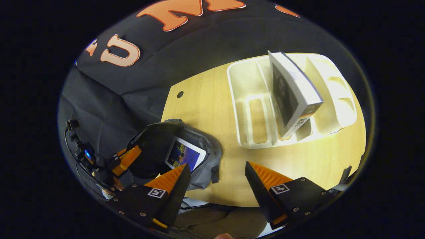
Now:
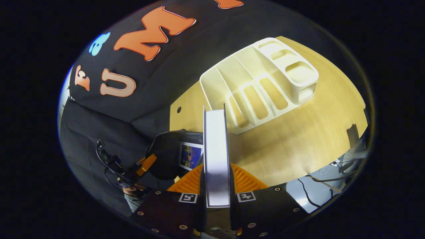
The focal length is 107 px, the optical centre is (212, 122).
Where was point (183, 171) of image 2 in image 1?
[167, 170]
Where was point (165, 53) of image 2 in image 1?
[190, 27]
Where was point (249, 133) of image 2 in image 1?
[265, 151]
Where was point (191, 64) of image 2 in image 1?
[214, 47]
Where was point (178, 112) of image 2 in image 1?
[178, 96]
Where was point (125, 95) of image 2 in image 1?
[124, 65]
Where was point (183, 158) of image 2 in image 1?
[172, 157]
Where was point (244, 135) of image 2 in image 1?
[258, 152]
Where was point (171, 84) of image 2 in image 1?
[181, 63]
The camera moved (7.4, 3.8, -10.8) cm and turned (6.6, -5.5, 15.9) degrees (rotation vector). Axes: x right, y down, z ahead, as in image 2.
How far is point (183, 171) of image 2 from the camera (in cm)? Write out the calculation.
Match in image 1: (167, 170)
Lens distortion: too large to triangulate
Depth by eye ≈ 50.0 cm
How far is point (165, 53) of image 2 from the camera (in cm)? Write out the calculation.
Match in image 1: (190, 27)
Lens distortion: too large to triangulate
Depth by eye ≈ 41.8 cm
